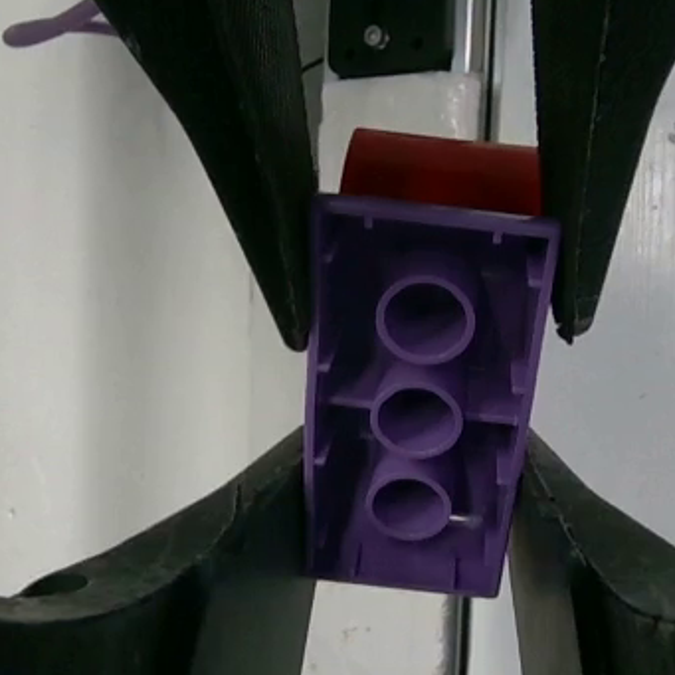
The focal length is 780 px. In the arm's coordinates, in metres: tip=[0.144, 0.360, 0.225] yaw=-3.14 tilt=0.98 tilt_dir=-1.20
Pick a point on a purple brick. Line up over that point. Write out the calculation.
Purple brick: pixel (432, 295)
Where the gripper would land: (665, 389)
Error right in the picture ≈ 0.022 m (measured parallel to the ground, though from here the point appears left of the landing spot)
Error up in the picture ≈ 0.025 m
Picture right, in the arm's axes = (cos(yaw), sin(yaw)) = (cos(-3.14), sin(-3.14)) = (-1.000, -0.002)
Picture up, in the arm's axes = (-sin(yaw), cos(yaw)) = (0.002, -1.000)
Move = error right × picture right + error up × picture up = 0.022 × (-1.000, -0.002) + 0.025 × (0.002, -1.000) = (-0.022, -0.025) m
New position = tip + move = (0.144, 0.360) + (-0.022, -0.025) = (0.122, 0.335) m
Length of the move = √((-0.022)² + (-0.025)²) = 0.033 m
Lined up before the move (within 0.02 m)? 0.033 ≥ 0.02, so no
